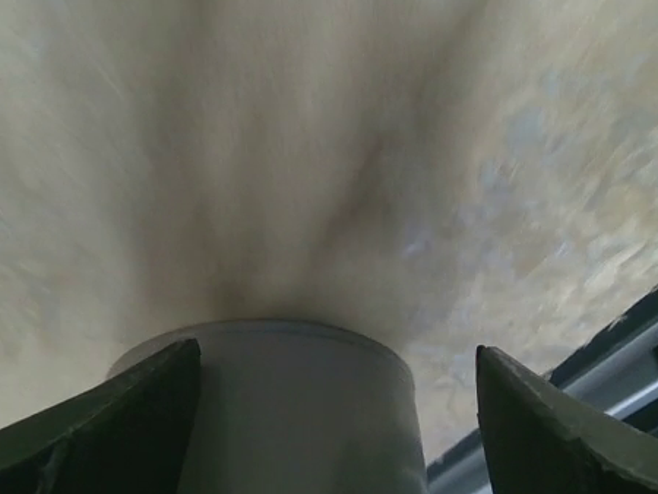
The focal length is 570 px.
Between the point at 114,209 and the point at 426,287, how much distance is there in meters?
0.083

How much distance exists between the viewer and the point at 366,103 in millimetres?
111

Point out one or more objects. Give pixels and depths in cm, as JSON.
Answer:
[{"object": "smooth grey cylinder", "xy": [285, 469], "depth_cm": 13.1}]

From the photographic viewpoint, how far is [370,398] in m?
0.157

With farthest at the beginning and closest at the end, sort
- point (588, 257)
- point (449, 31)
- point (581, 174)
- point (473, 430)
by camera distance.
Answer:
1. point (473, 430)
2. point (588, 257)
3. point (581, 174)
4. point (449, 31)

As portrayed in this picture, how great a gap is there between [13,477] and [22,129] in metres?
0.069

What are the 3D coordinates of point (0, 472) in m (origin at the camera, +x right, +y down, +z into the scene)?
(-0.038, 0.026, 0.067)

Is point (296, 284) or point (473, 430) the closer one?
point (296, 284)

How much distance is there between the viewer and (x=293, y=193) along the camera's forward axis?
0.129m

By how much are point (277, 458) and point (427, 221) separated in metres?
0.066

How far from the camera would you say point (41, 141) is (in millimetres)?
115

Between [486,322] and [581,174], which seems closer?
[581,174]

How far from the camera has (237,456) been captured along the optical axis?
0.438 ft

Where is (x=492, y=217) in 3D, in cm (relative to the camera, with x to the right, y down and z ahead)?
(4.0, -0.7, 13.8)

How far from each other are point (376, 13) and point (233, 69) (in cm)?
2.7

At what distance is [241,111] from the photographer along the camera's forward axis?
4.38 inches

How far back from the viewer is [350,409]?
0.489ft

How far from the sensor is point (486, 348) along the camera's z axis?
5.49 inches
